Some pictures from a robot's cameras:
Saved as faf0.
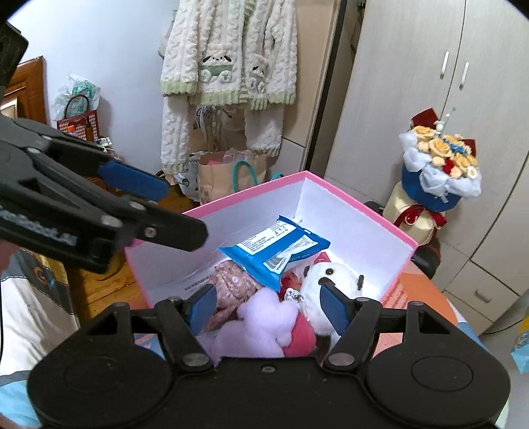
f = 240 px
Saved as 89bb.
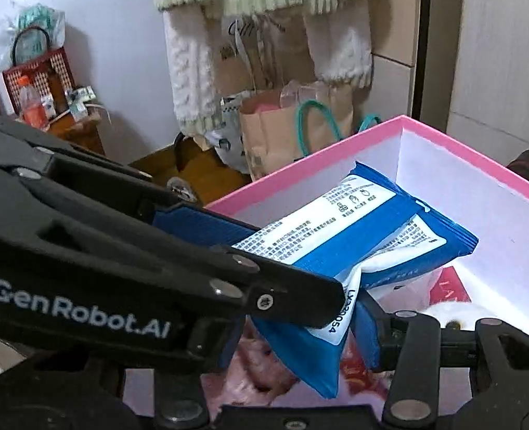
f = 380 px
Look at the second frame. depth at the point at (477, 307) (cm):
19.6
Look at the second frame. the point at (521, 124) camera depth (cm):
70.5
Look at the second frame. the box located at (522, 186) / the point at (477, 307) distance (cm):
9.1
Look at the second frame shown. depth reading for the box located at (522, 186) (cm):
21.8
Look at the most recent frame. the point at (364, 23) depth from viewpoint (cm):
97.9
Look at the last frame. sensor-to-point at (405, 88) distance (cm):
103.4
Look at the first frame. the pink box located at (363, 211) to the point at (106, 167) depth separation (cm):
18.6
